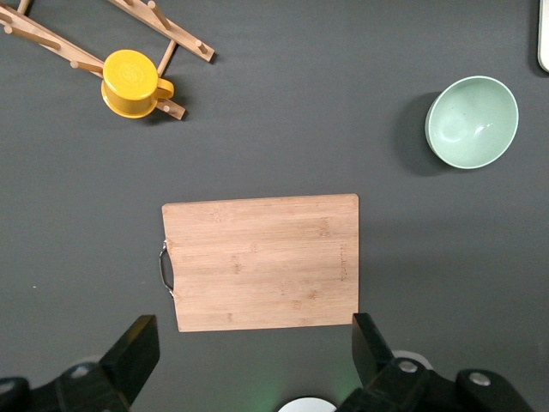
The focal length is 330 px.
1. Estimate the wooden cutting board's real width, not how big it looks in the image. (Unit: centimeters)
Approx. 32.4 cm.
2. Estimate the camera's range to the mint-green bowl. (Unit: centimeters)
Approx. 53.6 cm.
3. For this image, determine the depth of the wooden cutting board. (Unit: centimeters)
Approx. 58.1 cm.
